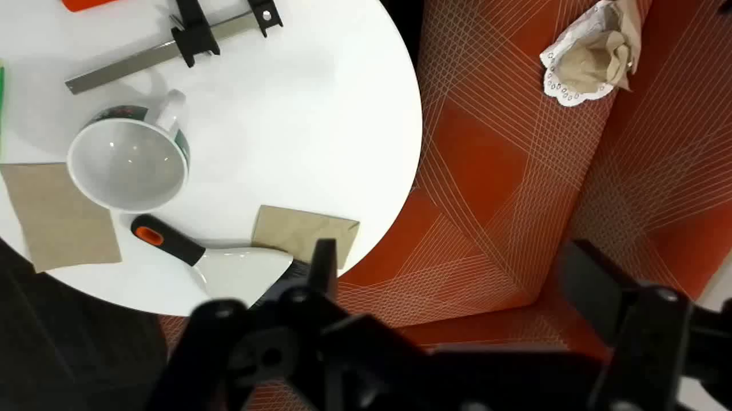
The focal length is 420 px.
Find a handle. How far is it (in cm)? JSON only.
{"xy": [153, 232], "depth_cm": 59.6}
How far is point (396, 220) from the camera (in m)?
1.085
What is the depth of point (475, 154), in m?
1.031
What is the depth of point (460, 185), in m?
1.072
